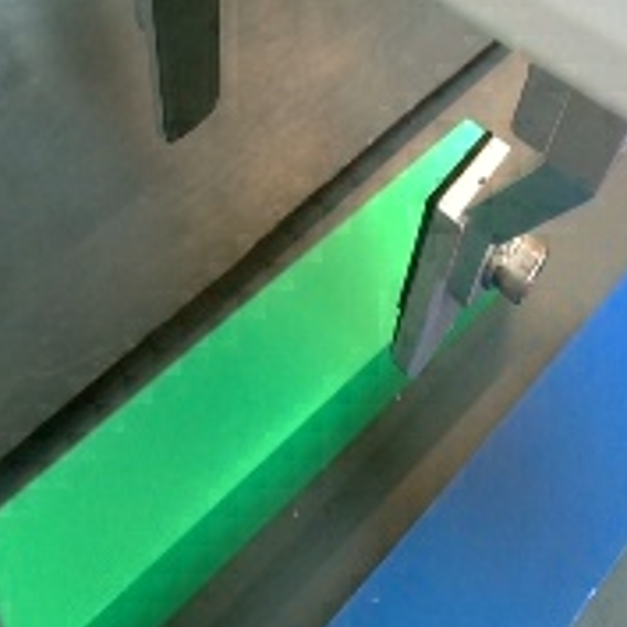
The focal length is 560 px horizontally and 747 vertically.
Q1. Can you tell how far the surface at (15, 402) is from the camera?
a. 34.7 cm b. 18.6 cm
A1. b

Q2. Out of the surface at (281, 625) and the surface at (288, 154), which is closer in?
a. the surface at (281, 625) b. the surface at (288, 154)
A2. a

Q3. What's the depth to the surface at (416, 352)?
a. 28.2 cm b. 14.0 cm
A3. b

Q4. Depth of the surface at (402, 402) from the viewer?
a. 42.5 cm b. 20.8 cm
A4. b

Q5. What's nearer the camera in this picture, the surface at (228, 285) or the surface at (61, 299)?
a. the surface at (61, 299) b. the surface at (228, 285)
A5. a

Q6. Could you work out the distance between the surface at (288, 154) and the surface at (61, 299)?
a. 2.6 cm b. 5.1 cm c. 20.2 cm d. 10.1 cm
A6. d

